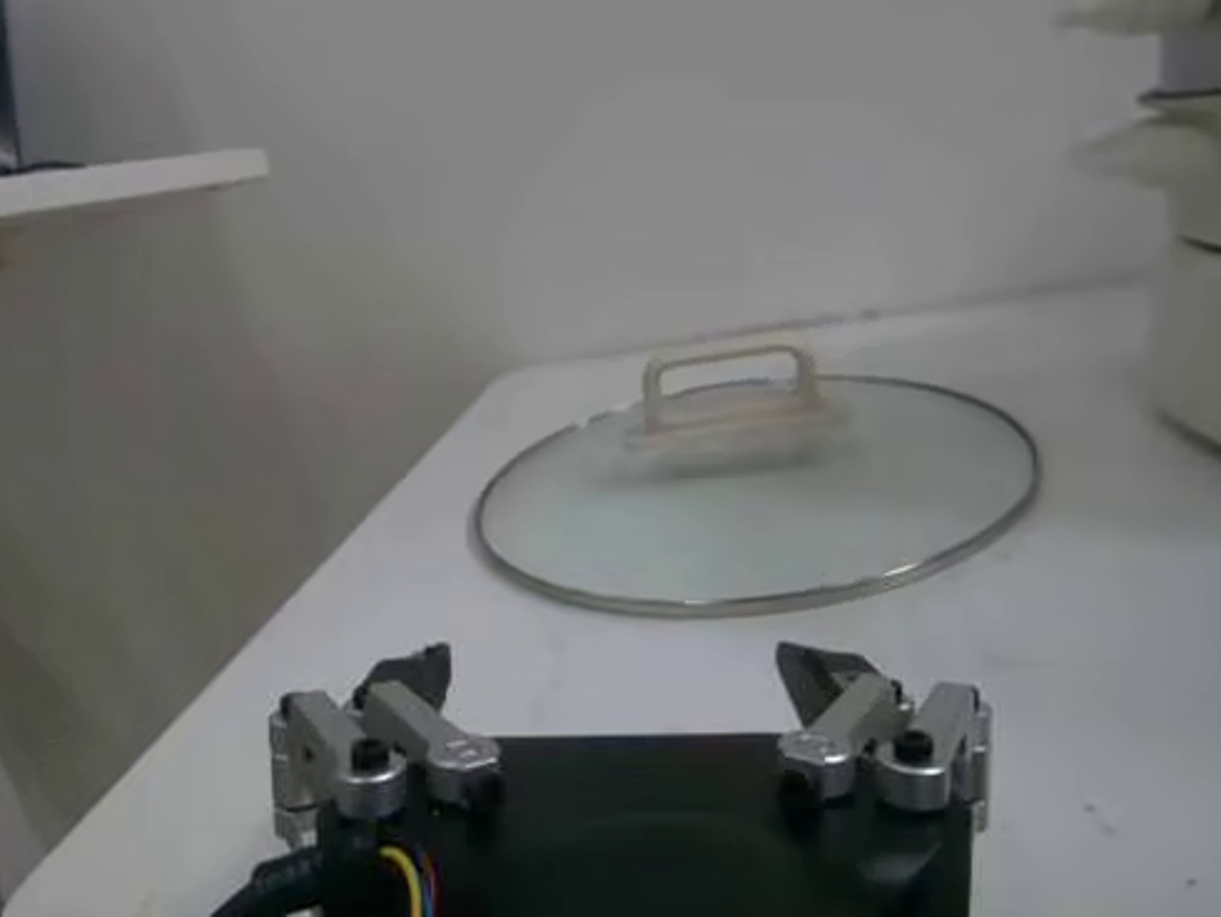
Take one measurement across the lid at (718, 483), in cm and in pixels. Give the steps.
Actual span ~ 28.2 cm
Opposite edges: (477, 512), (1034, 447)
Apparent span = sqrt((1034 - 477)**2 + (512 - 447)**2) = 561 px
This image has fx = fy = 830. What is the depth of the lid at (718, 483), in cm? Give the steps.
Distance from the camera = focal length * actual span / apparent span = 830 * 28.2 / 561 = 41.7 cm
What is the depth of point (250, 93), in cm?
71.8
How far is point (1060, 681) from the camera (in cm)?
24.7
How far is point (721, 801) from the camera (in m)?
0.150
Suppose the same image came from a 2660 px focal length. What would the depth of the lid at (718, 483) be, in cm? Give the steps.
Distance from the camera = focal length * actual span / apparent span = 2660 * 28.2 / 561 = 133.7 cm
